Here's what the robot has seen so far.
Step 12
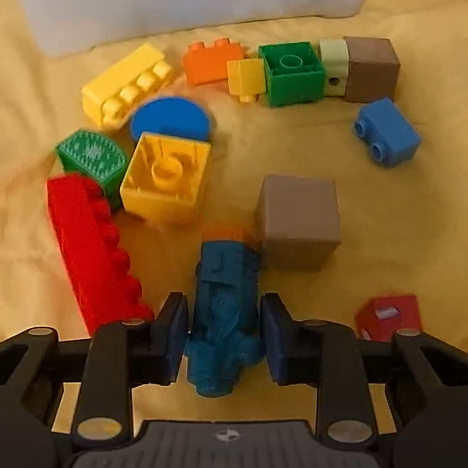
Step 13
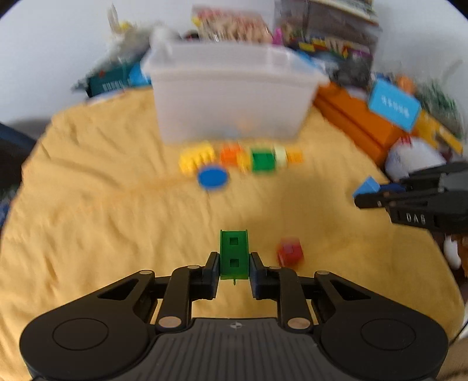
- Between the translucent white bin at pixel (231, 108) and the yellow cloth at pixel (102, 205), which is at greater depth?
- the translucent white bin
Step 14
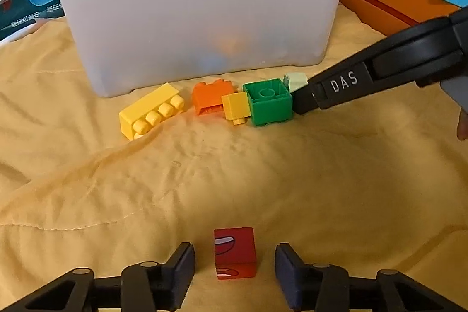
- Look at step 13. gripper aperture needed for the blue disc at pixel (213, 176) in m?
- ~0.041 meters
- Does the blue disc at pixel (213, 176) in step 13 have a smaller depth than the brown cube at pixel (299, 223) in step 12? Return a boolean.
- false
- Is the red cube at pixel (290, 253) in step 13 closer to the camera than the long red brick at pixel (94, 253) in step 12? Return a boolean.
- false
